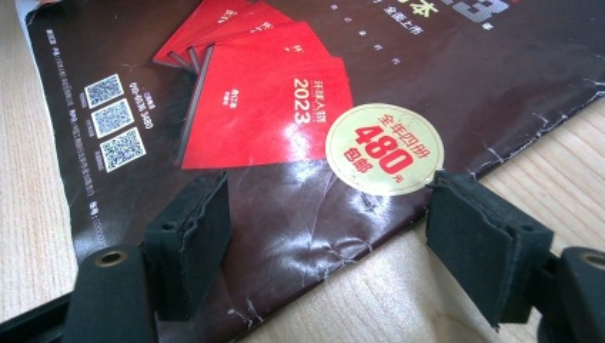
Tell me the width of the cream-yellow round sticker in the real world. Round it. 4 cm.
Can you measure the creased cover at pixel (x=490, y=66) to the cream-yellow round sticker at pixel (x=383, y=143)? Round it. 6 cm.
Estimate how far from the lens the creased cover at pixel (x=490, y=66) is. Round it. 13 cm.
